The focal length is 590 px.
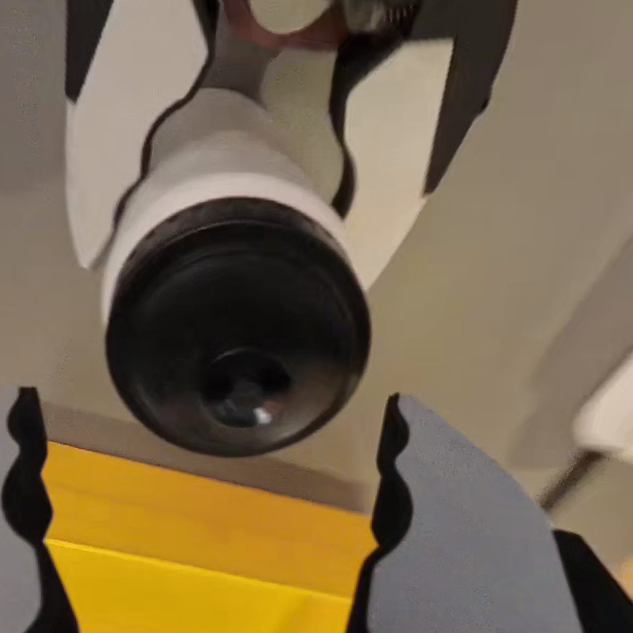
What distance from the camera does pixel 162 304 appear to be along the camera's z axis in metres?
0.132

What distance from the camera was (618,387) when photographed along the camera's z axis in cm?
43.8

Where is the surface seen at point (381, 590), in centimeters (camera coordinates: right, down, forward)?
(0.8, 3.6, 7.4)

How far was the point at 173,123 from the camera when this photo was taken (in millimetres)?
233

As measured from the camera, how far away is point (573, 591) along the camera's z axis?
79 mm

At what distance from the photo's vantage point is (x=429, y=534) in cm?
8.6

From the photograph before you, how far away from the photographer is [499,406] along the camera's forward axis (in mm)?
431

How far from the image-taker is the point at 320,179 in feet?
1.118

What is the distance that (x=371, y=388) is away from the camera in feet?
1.328

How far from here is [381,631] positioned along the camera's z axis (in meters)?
0.068
